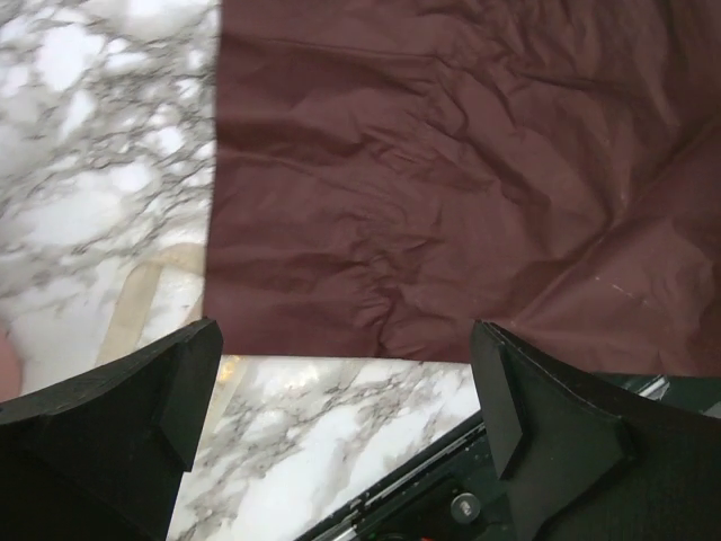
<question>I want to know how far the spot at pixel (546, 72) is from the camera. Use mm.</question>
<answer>I'd estimate 397 millimeters.</answer>
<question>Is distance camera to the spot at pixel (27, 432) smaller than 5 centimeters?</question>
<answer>No.</answer>
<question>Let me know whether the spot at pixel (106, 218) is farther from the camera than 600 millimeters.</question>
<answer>No.</answer>
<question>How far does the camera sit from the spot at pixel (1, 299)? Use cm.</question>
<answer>Around 36.0 centimeters.</answer>
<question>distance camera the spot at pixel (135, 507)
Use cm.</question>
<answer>Roughly 9.6 centimeters.</answer>
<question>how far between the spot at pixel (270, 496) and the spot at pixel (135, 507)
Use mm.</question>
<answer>Approximately 352 millimeters.</answer>
